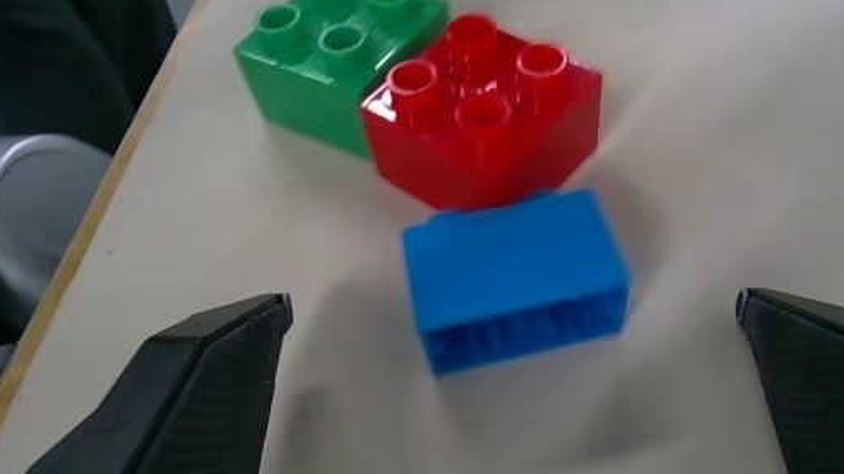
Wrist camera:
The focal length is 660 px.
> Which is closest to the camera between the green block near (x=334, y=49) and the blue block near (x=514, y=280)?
That's the blue block.
